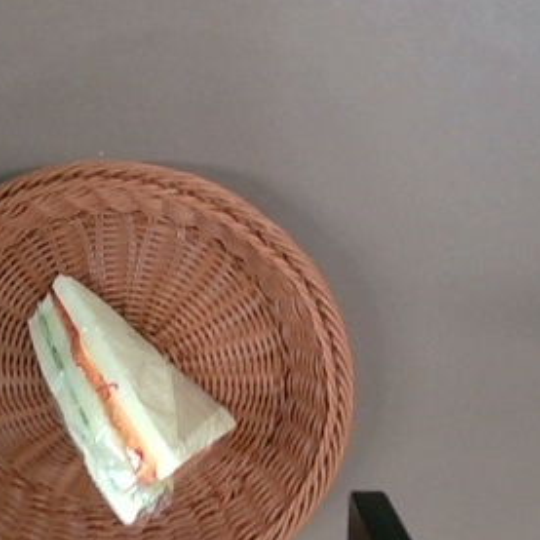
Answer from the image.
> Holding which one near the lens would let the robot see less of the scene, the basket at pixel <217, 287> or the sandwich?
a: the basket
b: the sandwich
a
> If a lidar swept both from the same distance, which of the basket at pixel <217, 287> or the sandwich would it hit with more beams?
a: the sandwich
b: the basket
b
